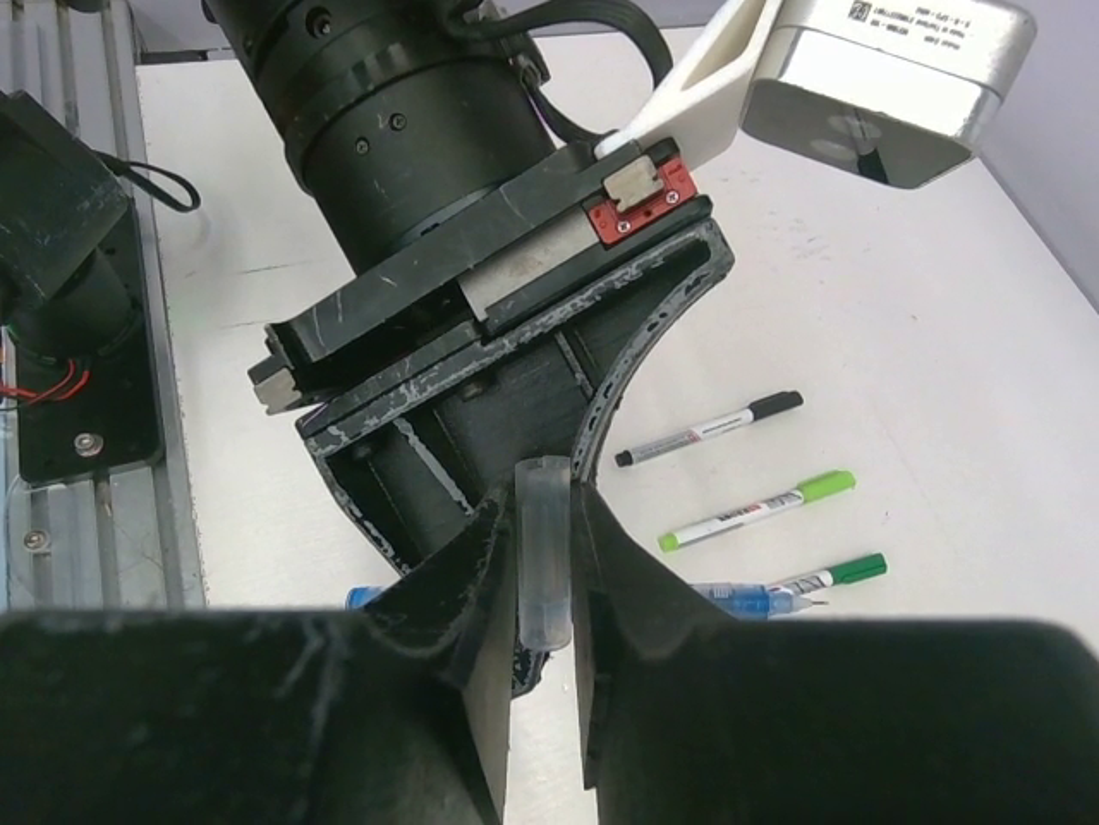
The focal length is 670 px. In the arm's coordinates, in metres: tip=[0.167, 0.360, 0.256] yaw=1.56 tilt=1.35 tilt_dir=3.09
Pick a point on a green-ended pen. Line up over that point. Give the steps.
Green-ended pen: at (826, 485)
Spot straight below the gripper: (545, 496)
Error right in the picture ≈ 0.219 m
Error up in the picture ≈ 0.103 m
Picture right, in the arm's axes = (cos(yaw), sin(yaw)) = (cos(1.56), sin(1.56)) = (0.011, 1.000)
Picture up, in the arm's axes = (-sin(yaw), cos(yaw)) = (-1.000, 0.011)
Move = error right × picture right + error up × picture up = 0.219 × (0.011, 1.000) + 0.103 × (-1.000, 0.011) = (-0.101, 0.220) m
Goal = tip + move = (0.167, 0.360) + (-0.101, 0.220) = (0.066, 0.580) m
Length of the move = √((-0.101)² + 0.220²) = 0.242 m
Lined up before the move (within 0.02 m)? 0.242 ≥ 0.02, so no
